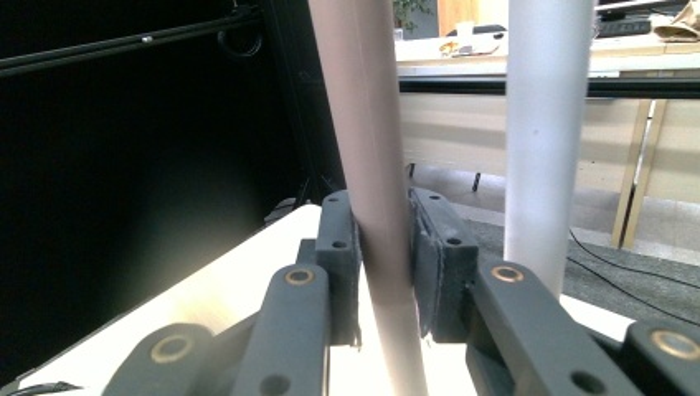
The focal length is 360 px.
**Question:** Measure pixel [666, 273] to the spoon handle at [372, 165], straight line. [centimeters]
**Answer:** It comes to 157.2 cm.

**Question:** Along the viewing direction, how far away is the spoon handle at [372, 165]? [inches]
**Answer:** Approximately 3.2 in.

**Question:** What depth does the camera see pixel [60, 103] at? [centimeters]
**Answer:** It's 108.2 cm away.

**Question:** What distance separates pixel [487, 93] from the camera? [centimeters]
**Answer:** Maybe 100.2 cm.

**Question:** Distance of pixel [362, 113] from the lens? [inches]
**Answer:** 3.0 in from the camera.

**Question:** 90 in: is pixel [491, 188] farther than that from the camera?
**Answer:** No

